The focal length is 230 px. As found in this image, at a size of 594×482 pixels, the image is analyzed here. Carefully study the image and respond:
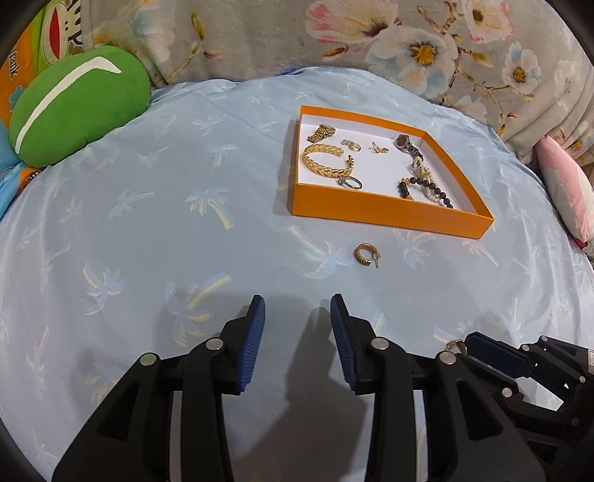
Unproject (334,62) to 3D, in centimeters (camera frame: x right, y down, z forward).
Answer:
(8.0, -38.1, 37.9)

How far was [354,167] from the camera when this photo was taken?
0.245 m

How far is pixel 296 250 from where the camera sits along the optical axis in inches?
6.37

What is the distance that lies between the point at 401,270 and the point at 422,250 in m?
0.035

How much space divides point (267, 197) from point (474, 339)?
19.8 cm

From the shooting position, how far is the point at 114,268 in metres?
0.131

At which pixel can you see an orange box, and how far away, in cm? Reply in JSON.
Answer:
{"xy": [390, 213], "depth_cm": 17.7}

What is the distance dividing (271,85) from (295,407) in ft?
1.584

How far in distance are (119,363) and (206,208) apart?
0.450 ft

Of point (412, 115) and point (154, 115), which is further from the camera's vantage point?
point (412, 115)

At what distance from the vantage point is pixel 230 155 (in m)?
0.235

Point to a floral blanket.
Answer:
(409, 46)

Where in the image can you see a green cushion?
[80, 106]

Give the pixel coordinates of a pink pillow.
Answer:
(570, 192)

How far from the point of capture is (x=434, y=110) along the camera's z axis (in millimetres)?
394

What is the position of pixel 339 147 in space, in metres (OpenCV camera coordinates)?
(0.055, -0.121, 0.275)

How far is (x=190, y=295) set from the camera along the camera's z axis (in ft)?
0.425

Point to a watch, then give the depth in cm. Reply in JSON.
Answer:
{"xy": [407, 144], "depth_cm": 28.8}

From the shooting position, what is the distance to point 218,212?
0.178 metres

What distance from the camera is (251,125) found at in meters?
0.281

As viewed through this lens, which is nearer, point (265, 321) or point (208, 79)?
point (265, 321)

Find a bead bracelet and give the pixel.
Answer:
(428,185)

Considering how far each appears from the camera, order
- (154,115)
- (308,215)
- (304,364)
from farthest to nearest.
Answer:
(154,115)
(308,215)
(304,364)
